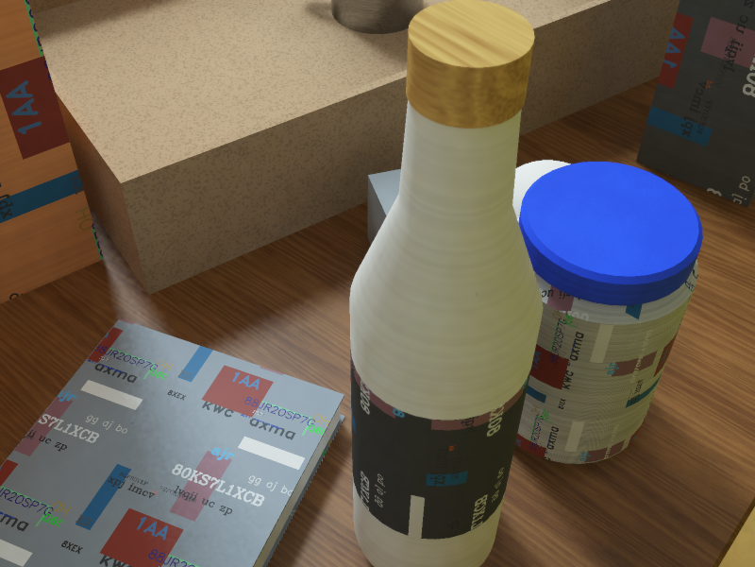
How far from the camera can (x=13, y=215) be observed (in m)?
0.438

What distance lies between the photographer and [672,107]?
1.682 feet

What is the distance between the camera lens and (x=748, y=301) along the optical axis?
473mm

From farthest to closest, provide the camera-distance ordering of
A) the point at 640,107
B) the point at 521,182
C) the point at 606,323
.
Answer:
the point at 640,107, the point at 521,182, the point at 606,323

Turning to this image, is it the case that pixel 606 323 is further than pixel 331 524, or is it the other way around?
pixel 331 524

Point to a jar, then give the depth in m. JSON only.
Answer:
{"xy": [603, 303], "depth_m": 0.328}

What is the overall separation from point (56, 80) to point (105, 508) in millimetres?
228

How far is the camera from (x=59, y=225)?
0.458 metres

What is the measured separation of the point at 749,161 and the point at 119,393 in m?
0.353

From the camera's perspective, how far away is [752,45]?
0.464 meters

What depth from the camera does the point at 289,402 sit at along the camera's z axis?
1.328ft

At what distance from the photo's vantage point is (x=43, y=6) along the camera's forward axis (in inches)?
25.77

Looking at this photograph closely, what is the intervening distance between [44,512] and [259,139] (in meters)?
0.196

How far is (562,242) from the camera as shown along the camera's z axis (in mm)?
331

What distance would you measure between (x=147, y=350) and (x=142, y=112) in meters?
0.208

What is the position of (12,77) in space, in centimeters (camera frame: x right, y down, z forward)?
(-15.8, -8.9, 39.5)

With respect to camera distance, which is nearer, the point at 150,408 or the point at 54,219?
the point at 150,408

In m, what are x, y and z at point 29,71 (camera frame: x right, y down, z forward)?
(-0.151, -0.092, 0.398)
